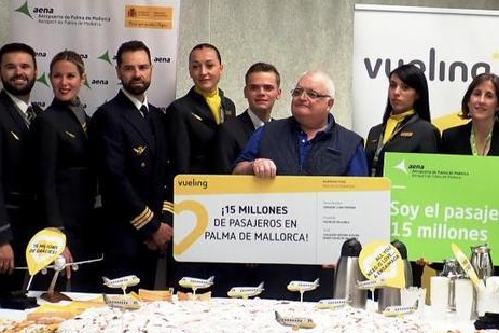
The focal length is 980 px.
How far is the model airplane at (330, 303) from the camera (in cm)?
321.3
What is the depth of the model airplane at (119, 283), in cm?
339.9
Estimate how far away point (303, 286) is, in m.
3.362
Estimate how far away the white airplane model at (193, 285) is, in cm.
346.5
